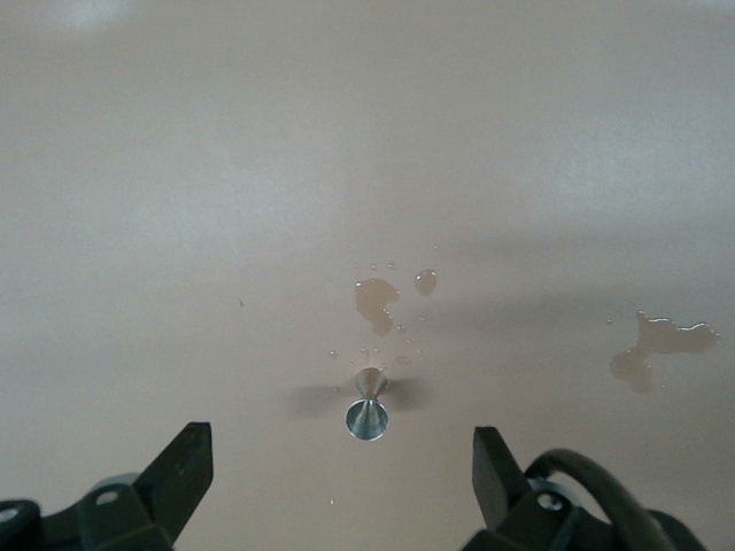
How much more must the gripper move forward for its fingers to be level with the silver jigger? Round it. 33 centimetres
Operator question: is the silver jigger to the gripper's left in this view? nope
